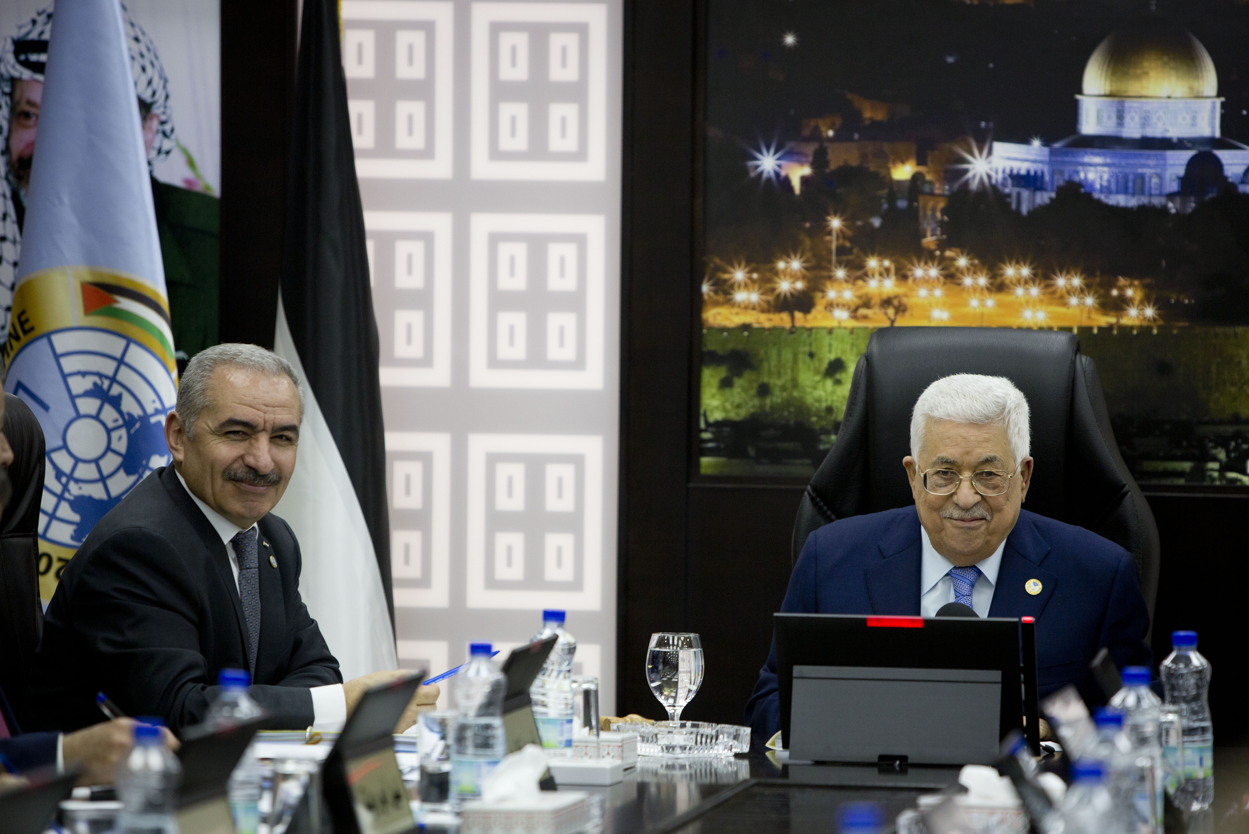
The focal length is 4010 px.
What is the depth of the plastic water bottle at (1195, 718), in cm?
454.9
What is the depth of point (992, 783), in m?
4.250
